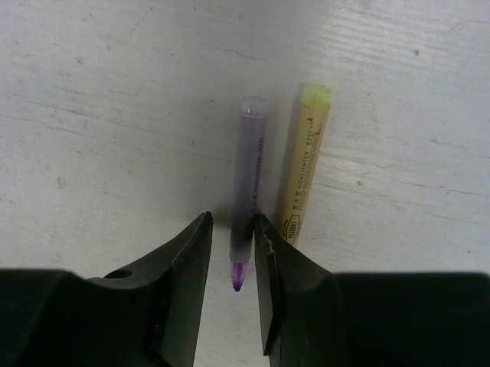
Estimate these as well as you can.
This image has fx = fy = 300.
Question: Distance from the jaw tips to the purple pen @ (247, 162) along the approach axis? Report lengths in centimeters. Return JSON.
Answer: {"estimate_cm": 0.9}

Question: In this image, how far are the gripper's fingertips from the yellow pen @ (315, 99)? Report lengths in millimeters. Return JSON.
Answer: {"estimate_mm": 71}

